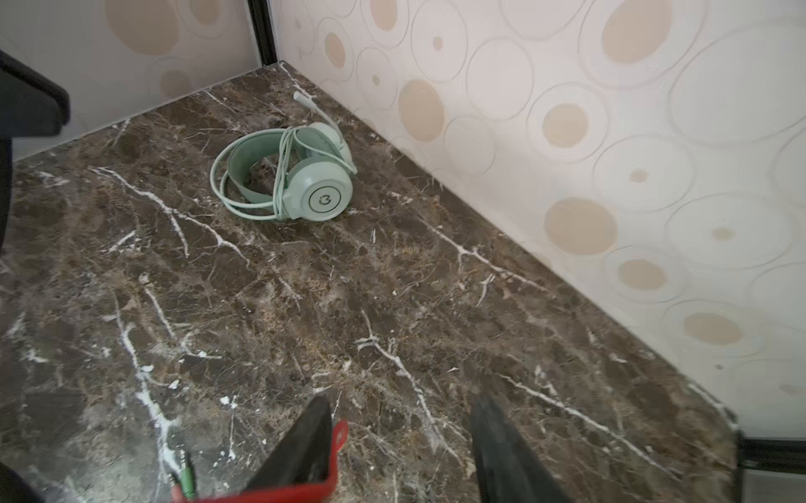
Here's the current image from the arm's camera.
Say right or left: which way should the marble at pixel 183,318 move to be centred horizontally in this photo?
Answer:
Right.
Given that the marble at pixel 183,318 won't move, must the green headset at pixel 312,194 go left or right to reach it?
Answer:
Left.
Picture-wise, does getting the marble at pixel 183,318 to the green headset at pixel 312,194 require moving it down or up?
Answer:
Up.
